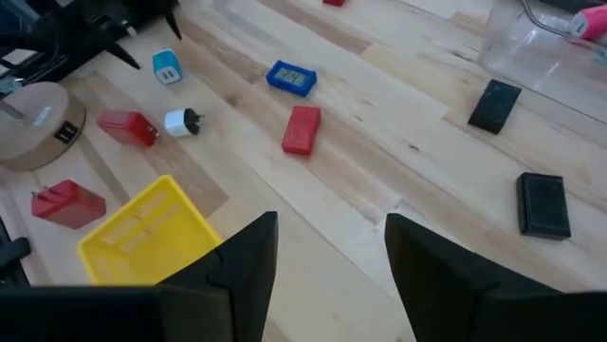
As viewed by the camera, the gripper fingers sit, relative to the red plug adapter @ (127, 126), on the right.
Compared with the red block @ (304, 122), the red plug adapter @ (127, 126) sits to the left in the photo.
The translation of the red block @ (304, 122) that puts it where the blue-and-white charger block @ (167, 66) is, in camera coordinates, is 202 millimetres left, 94 millimetres up and 71 millimetres forward.
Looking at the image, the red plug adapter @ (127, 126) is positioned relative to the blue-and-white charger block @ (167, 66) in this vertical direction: down.
